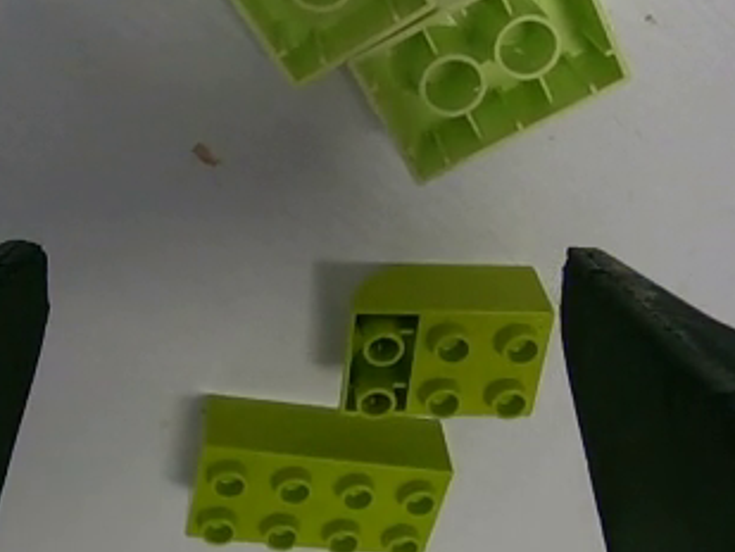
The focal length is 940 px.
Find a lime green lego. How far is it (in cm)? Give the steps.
Pixel: (293, 474)
Endpoints: (198, 468), (442, 494)
Size in the image = sqrt((442 - 198)**2 + (494 - 468)**2) = 245 px
True size ~ 6.1 cm
Depth = focal length * true size / size in the image = 940 * 6.1 / 245 = 23.4 cm
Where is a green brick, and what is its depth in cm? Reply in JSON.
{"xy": [517, 46], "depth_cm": 18.5}
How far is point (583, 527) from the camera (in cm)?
27.4
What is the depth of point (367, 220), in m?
0.220
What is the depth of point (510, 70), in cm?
18.2
